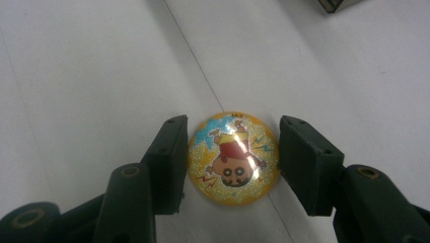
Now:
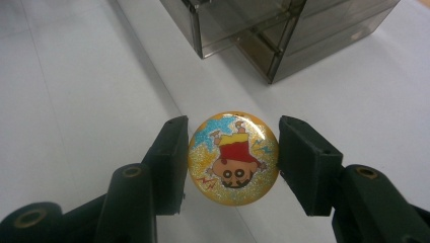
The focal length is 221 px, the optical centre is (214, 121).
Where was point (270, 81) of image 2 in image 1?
[332, 9]
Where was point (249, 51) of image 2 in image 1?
out of view
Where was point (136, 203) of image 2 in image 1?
on the gripper
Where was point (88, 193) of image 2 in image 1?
[58, 167]
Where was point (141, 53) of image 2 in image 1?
out of view
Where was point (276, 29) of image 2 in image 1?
out of view
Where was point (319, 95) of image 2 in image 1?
[407, 34]
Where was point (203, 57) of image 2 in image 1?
out of view
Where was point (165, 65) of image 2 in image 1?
out of view
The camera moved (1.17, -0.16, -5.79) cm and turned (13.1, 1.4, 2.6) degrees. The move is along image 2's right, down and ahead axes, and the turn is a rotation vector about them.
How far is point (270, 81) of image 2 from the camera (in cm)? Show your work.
Same point in image 1: (332, 9)
Lens distortion: small
Without the rotation = (332, 9) rotated by (-13.1, -1.4, -2.6) degrees = (312, 63)
Disparity in x = 312 - 270 = 42 px
Pixels from centre = 312 - 214 = 98 px
Depth = (focal length · move right - pixels from centre · move ahead) / disparity = (221 · 1.17 - 98 · (-5.79)) / 42 = (258.57 - (-567.42)) / 42 = 825.99 / 42 = 19.7 cm
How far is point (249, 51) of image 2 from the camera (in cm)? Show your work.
Same point in image 1: out of view, so can't triangulate
Depth ≈ 19.9 cm
